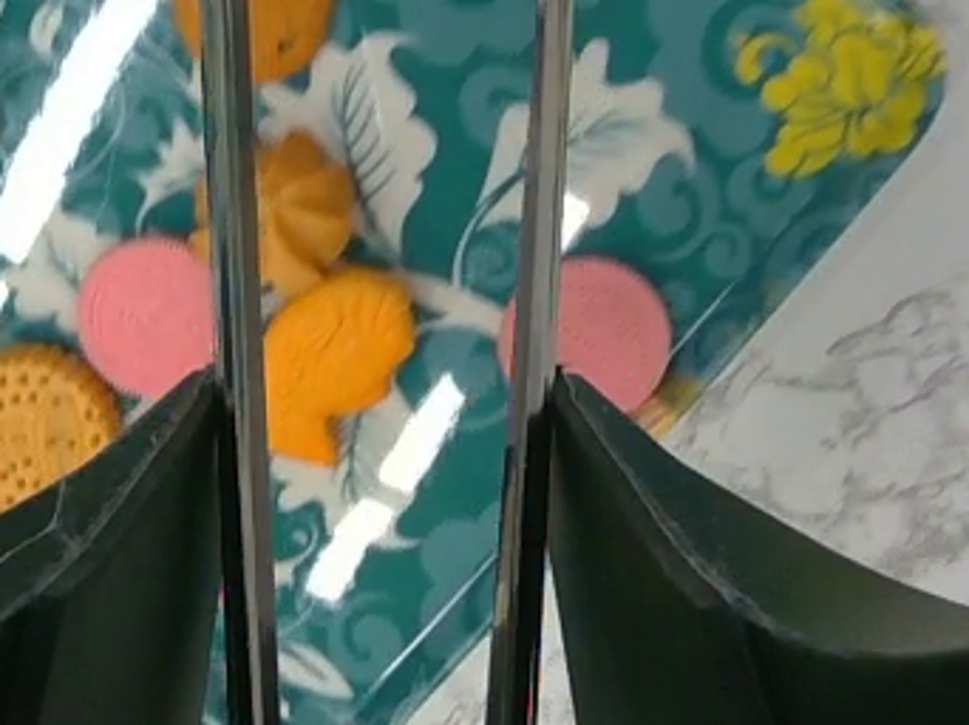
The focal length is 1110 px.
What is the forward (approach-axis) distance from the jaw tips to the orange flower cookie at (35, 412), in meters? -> 0.077 m
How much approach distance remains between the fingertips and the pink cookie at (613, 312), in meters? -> 0.091 m
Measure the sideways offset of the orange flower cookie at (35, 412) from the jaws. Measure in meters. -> 0.094 m to the left
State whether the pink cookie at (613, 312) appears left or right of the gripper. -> right
